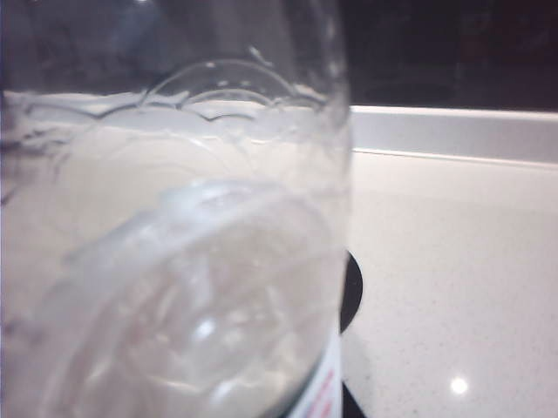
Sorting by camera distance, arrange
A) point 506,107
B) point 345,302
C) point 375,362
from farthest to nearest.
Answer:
point 506,107 > point 345,302 > point 375,362

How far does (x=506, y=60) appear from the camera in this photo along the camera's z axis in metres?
0.432

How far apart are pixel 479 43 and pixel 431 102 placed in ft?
0.259

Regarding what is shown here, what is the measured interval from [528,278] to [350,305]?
0.126m

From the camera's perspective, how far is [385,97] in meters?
0.501

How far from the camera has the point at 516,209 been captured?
1.186 feet

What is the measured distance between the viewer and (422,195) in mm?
399

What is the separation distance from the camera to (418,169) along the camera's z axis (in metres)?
0.461

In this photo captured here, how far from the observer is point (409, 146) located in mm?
496

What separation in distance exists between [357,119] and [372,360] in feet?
1.167

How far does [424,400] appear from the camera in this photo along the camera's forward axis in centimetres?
19.0

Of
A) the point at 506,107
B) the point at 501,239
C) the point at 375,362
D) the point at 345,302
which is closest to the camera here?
the point at 375,362

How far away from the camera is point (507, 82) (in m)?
0.441

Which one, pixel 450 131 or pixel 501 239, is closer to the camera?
pixel 501 239

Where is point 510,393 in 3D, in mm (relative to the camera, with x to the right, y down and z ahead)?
(109, 89, 191)

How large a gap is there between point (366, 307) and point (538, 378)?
0.094m

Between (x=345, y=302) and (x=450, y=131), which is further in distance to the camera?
(x=450, y=131)

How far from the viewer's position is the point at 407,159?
0.494 metres

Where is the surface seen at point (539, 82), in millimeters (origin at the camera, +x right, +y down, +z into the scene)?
(275, -135, 428)

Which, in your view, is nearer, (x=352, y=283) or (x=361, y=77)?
(x=352, y=283)

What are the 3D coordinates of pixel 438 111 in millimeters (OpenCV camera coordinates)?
(185, -116, 477)

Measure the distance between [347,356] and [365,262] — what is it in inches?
3.68

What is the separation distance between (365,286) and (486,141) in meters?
0.289
